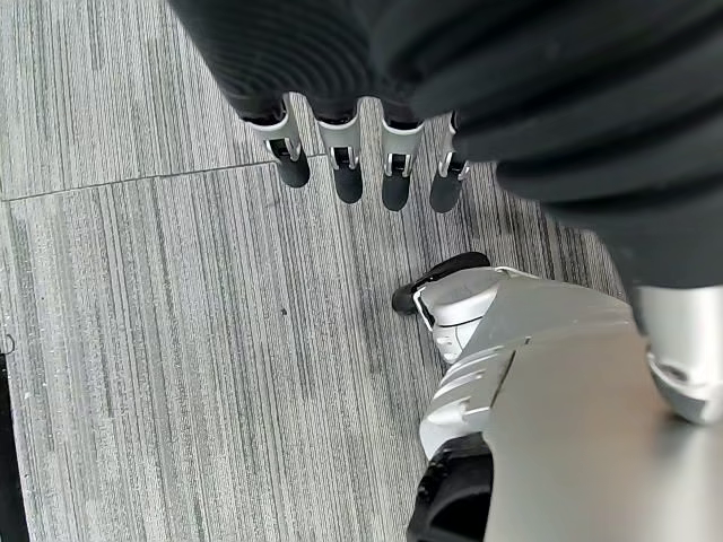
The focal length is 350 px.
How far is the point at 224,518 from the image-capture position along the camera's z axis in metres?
0.620

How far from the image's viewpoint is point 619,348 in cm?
13.6

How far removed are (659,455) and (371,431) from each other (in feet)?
1.901

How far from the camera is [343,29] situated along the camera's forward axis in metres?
0.062

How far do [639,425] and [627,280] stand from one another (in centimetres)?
5.2

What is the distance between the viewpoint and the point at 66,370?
0.630 meters

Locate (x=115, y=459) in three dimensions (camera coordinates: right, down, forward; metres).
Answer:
(-0.443, 0.295, 0.623)

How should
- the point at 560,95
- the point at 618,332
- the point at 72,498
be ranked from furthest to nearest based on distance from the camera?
1. the point at 72,498
2. the point at 618,332
3. the point at 560,95

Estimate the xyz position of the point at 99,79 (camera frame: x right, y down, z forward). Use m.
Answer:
(-0.508, -0.399, 0.671)

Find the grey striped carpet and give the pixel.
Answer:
(146, 374)

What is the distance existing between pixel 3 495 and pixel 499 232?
1003 millimetres

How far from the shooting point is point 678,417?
9.7 cm

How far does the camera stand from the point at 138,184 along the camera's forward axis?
652 millimetres

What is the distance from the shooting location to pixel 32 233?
2.126ft

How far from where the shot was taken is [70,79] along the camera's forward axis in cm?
67.2

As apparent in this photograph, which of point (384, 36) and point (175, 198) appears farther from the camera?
point (175, 198)

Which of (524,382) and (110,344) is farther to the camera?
(110,344)
